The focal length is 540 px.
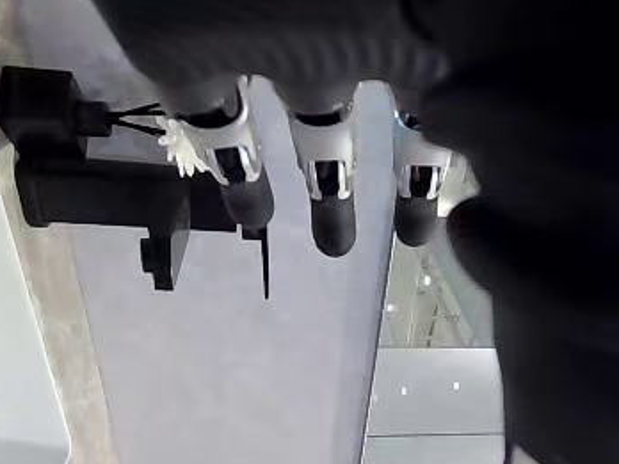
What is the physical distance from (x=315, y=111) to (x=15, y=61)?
35.5cm

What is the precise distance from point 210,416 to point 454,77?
628 millimetres

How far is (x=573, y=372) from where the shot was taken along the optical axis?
5.5 cm

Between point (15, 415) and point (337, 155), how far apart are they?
0.408 meters

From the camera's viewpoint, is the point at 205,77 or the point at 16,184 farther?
the point at 16,184

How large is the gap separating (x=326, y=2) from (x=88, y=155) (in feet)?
1.311

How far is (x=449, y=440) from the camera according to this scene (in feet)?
2.258

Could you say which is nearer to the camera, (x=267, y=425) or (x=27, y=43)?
(x=27, y=43)

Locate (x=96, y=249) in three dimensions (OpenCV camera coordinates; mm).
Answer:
(-190, 19, 528)

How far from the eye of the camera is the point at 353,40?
79 millimetres

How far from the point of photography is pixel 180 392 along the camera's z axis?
609 millimetres

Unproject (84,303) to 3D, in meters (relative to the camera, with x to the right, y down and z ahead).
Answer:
(-0.209, 0.070, 0.541)

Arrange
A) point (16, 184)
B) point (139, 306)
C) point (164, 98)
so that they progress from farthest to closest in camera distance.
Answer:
point (139, 306)
point (16, 184)
point (164, 98)

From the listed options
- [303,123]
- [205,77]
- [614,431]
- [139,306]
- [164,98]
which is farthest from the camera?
[139,306]

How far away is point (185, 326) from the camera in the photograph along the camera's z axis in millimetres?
575

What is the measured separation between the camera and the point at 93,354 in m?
0.561

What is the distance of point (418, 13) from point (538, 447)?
2.18 inches

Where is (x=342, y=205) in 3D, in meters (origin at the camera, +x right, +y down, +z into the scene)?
(0.012, -0.009, 0.188)

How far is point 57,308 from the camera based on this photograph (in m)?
0.476

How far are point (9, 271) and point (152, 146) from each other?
0.131 meters

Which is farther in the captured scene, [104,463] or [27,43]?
[104,463]

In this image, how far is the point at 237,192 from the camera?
0.184m

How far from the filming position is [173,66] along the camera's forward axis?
93 millimetres
